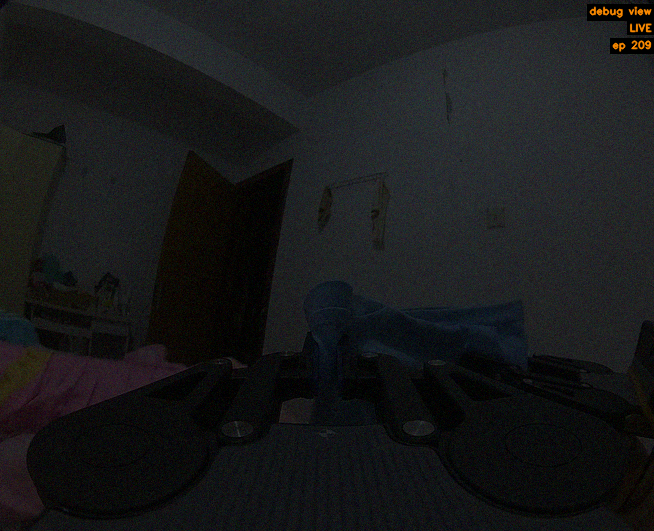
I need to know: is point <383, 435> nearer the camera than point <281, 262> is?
Yep.
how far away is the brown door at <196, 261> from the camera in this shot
2.41 m.
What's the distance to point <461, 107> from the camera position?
1.42 m.
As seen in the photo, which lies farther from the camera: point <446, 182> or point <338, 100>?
Point <338, 100>.
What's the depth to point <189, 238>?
2.30 m.
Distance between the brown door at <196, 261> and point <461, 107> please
2.24 m.
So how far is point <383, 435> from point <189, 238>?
2.52 m.
